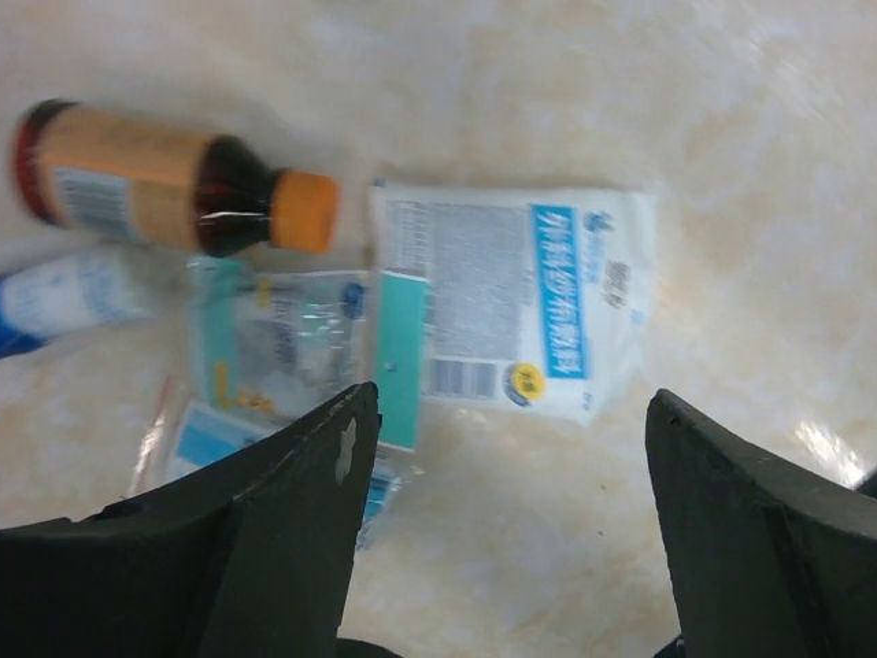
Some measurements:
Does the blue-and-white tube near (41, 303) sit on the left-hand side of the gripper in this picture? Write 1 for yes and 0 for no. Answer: 1
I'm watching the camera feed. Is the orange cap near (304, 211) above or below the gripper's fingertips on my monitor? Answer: above
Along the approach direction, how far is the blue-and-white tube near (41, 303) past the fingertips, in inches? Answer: ~2.6 inches
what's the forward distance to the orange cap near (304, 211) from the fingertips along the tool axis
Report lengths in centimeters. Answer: ~8.2 centimeters
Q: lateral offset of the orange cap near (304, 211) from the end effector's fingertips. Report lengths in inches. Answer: left by 2.8 inches
